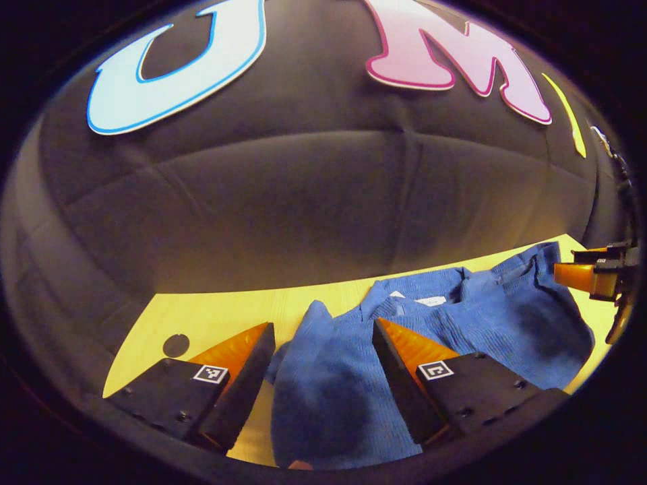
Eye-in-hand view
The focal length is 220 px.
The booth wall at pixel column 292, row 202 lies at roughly 244 mm from the camera.
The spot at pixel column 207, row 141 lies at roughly 186 mm from the camera.
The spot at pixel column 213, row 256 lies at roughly 290 mm from the camera.
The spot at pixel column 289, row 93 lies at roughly 161 mm from the camera.
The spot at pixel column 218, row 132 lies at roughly 182 mm from the camera.
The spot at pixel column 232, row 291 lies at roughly 344 mm from the camera.
